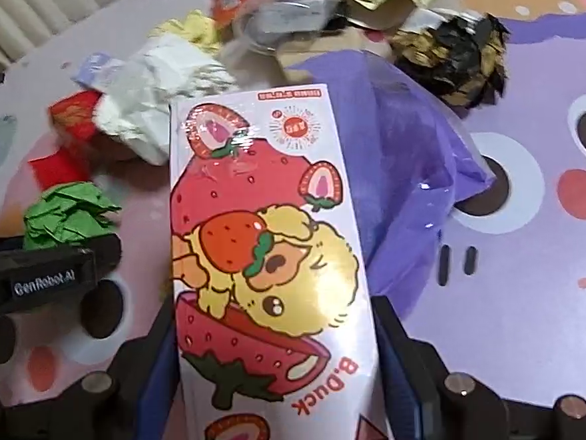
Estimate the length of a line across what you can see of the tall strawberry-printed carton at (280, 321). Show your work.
Real span ≈ 5.2 cm
Opposite edges: (175, 334), (371, 310)
Span in the image = sqrt((371 - 175)^2 + (334 - 310)^2) = 197 px
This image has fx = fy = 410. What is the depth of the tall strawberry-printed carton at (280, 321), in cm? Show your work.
Distance from the camera = focal length * real span / span in the image = 410 * 5.2 / 197 = 10.8 cm
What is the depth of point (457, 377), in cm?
7.8
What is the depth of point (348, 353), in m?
0.098
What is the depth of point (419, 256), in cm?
17.6
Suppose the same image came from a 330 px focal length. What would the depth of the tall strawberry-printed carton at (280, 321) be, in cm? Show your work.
Distance from the camera = focal length * real span / span in the image = 330 * 5.2 / 197 = 8.7 cm
